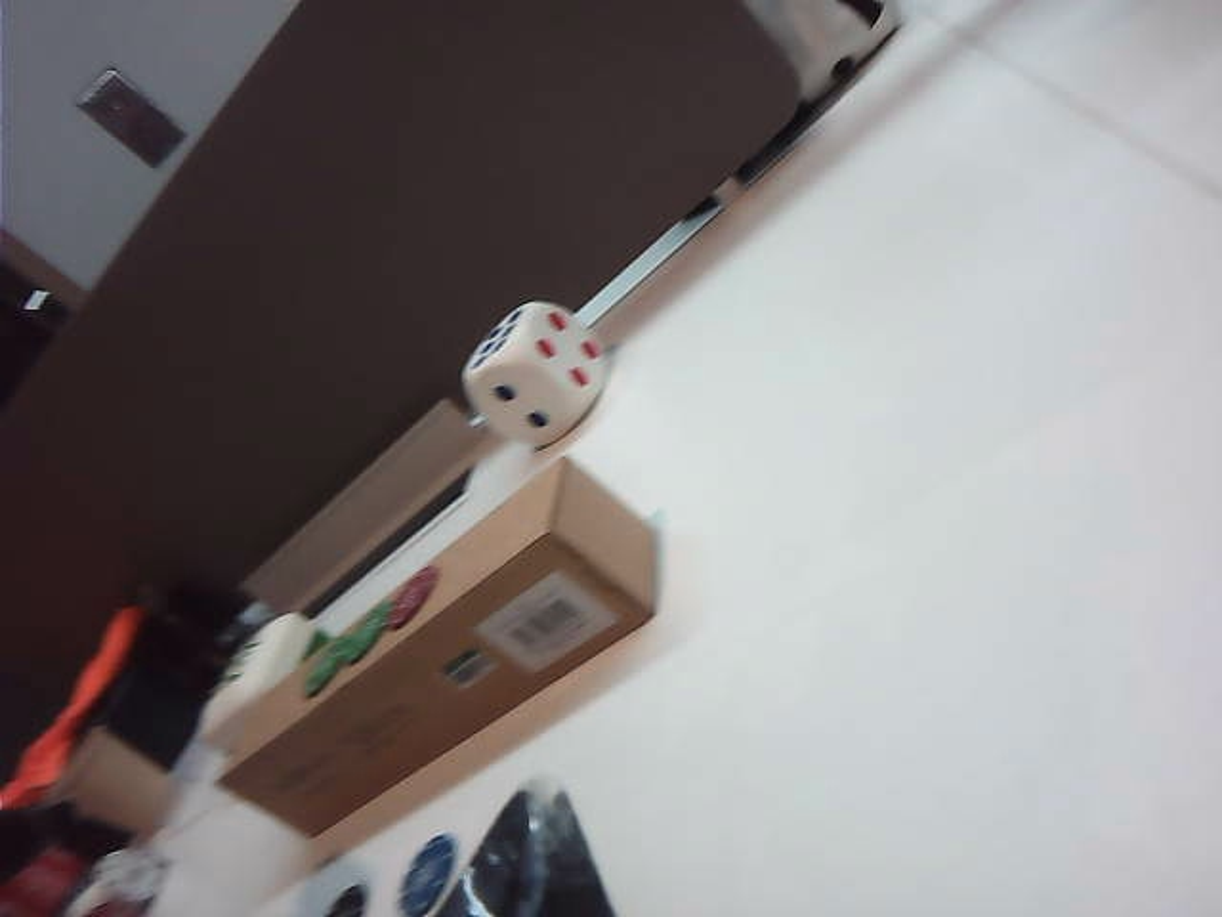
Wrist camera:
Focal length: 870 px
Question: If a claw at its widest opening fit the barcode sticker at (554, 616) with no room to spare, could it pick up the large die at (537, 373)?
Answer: No

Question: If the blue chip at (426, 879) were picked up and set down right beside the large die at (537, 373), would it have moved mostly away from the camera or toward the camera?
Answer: Away from the camera

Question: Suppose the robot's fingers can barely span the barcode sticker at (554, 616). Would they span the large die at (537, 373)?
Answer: No

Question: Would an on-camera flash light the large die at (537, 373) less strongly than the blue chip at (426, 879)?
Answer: Yes

